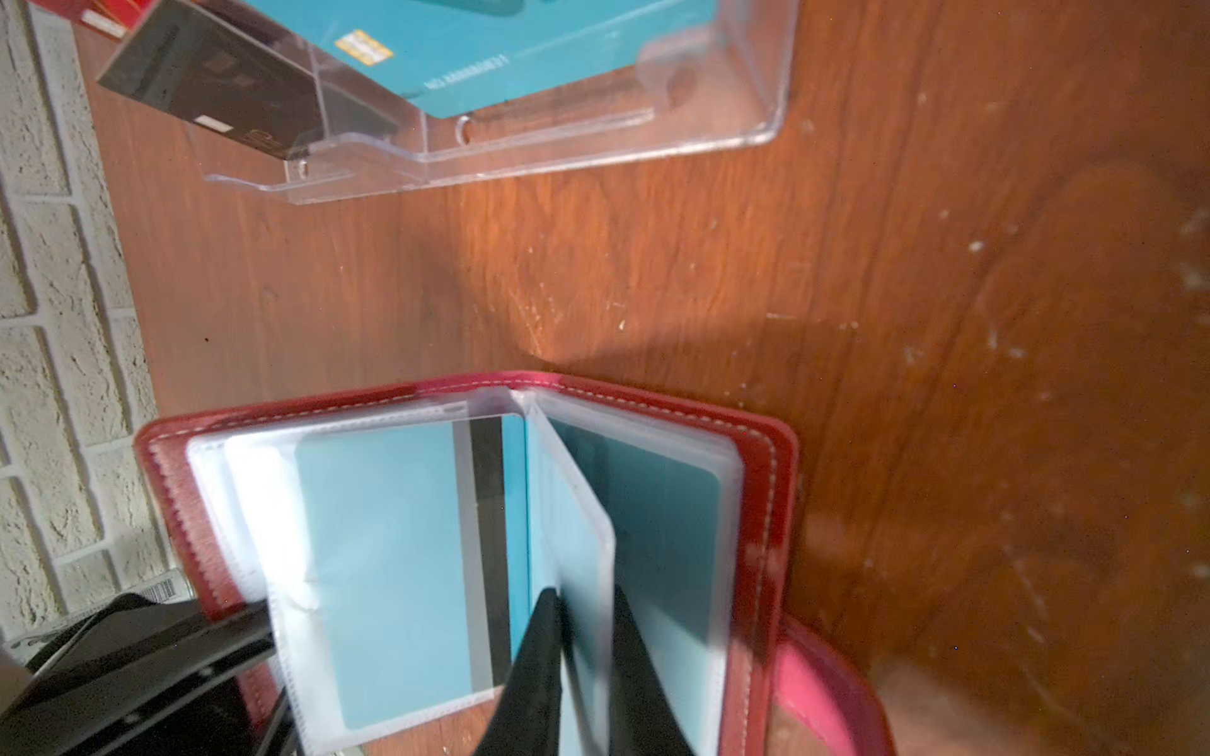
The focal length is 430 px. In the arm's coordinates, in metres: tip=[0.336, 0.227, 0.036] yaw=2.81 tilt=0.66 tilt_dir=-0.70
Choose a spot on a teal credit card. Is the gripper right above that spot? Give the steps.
Teal credit card: at (460, 56)
Spot straight below the gripper: (629, 550)
Offset right in the picture ~ -0.033 m
Offset up in the picture ~ 0.110 m
Picture right, in the arm's axes = (cos(yaw), sin(yaw)) = (cos(2.81), sin(2.81)) = (-0.946, 0.326)
Picture up, in the arm's axes = (-sin(yaw), cos(yaw)) = (-0.326, -0.946)
Move = offset right * picture right + offset up * picture up = -0.033 * (-0.946, 0.326) + 0.110 * (-0.326, -0.946) = (-0.005, -0.115) m
Target = tip + move = (0.336, 0.227) + (-0.005, -0.115) = (0.331, 0.112) m
Distance to move = sqrt((-0.005)**2 + (-0.115)**2) = 0.115 m
Lined up (within 0.02 m)? 0.115 >= 0.02, so no
